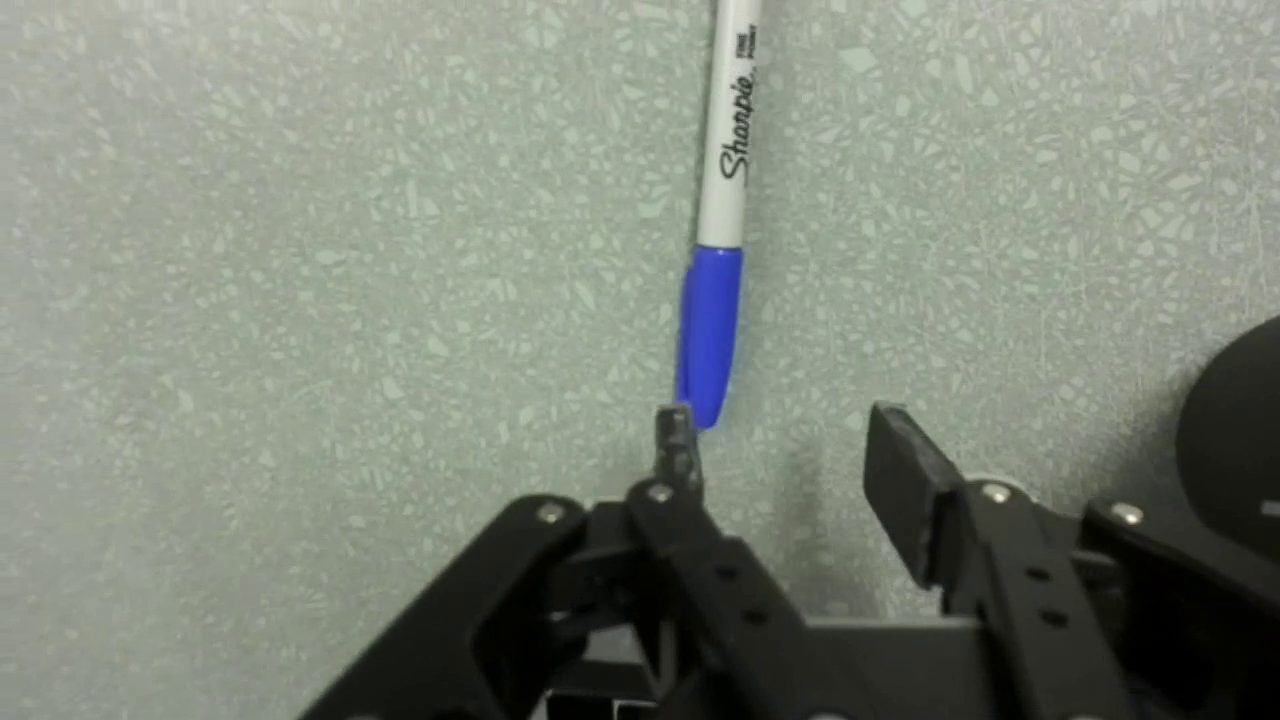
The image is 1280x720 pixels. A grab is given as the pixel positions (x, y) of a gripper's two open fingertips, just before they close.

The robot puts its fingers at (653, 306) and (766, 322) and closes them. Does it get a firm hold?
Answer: Yes

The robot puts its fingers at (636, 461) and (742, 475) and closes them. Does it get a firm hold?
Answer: No

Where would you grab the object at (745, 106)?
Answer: [[657, 285], [765, 298]]

